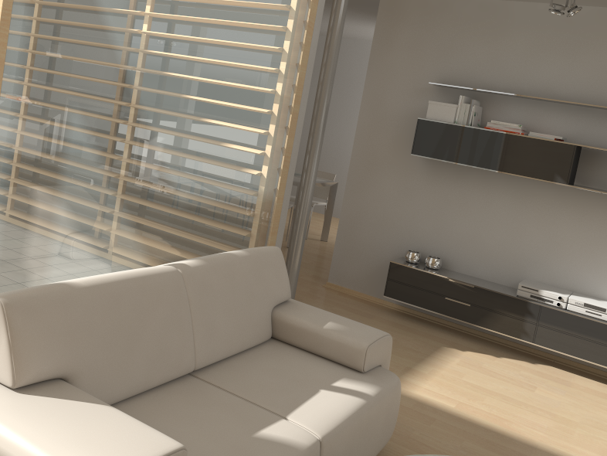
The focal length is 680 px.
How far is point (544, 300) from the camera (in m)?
5.154
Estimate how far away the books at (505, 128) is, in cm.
532.5
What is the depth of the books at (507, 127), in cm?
531.7
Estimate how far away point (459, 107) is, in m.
5.522
